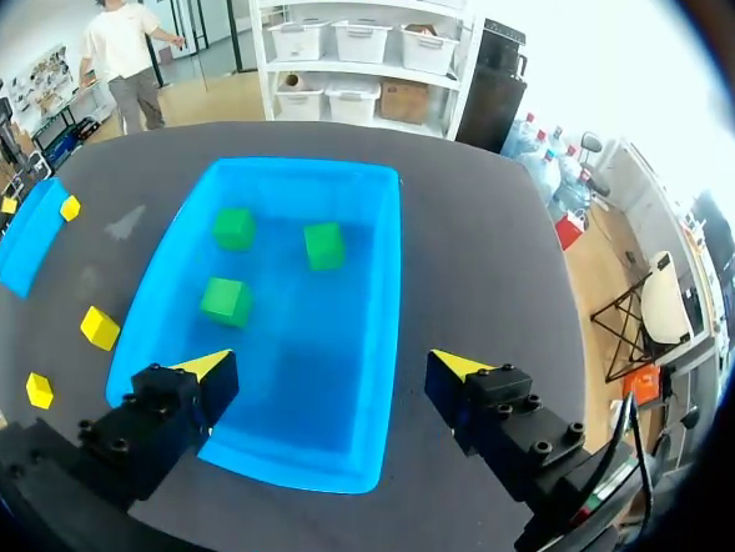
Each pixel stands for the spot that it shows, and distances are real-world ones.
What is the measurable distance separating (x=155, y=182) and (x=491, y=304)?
0.465 m

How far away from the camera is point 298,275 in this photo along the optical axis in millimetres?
225

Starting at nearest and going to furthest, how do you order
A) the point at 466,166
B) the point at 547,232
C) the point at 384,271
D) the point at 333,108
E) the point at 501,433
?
1. the point at 501,433
2. the point at 384,271
3. the point at 547,232
4. the point at 466,166
5. the point at 333,108

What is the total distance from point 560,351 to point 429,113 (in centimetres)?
163.0

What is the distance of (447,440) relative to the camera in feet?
0.560

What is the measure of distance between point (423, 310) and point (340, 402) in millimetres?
104

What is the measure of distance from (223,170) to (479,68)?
1399 millimetres

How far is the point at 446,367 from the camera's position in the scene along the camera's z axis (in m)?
0.092

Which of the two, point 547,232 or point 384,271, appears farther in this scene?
point 547,232

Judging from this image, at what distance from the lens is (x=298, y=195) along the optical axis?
227 mm

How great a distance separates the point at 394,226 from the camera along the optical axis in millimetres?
171

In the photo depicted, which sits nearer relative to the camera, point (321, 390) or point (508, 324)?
point (321, 390)

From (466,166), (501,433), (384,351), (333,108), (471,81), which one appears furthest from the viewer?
(333,108)

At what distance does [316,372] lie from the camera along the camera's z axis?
187mm

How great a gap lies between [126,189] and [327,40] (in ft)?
4.483

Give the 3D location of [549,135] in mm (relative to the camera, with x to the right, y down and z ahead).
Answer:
(1103, -796, 1114)

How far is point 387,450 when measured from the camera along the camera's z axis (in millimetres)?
165

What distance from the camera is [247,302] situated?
0.197 metres

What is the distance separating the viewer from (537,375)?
20.1cm

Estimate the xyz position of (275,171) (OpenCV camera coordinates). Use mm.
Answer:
(-79, -90, 205)

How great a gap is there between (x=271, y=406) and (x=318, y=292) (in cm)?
10.1

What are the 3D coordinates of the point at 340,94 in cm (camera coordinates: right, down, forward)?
(-12.5, -96.6, 116.1)

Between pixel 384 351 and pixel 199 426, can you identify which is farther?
pixel 384 351
